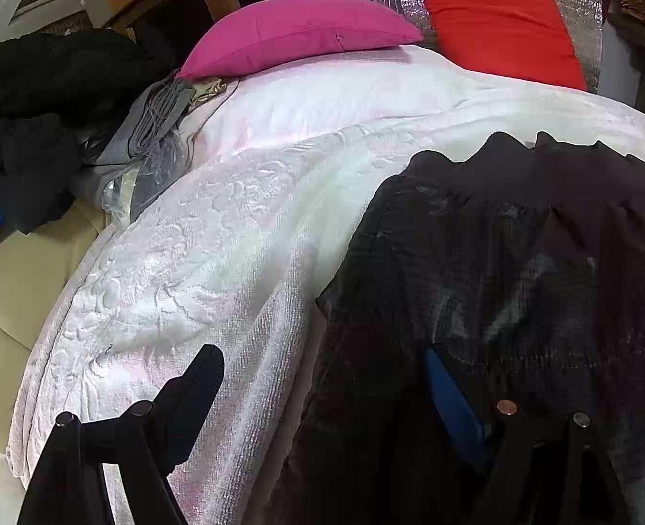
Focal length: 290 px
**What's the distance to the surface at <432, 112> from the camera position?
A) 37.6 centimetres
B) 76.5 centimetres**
A)

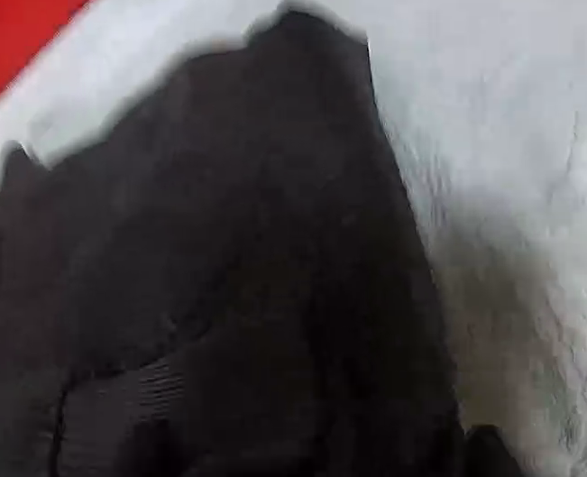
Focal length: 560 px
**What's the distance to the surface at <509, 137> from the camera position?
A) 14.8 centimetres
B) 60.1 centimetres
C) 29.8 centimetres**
A)

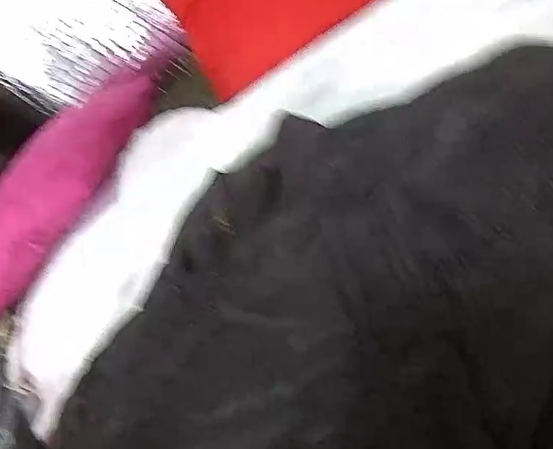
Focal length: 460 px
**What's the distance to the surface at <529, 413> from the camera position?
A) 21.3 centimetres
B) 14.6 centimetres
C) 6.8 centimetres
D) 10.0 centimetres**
D)

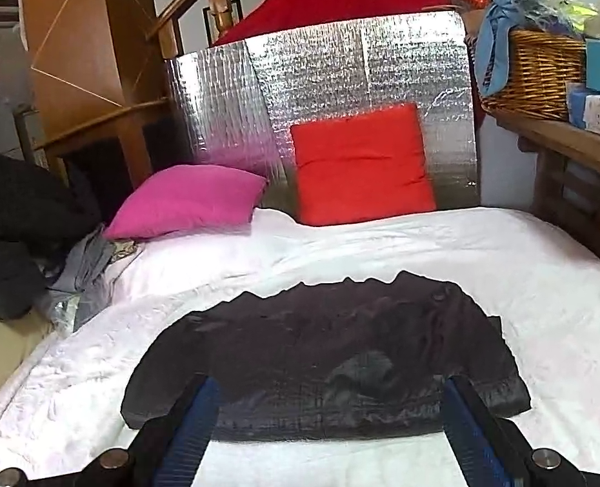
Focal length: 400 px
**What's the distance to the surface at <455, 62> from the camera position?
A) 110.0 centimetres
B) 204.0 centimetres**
A)

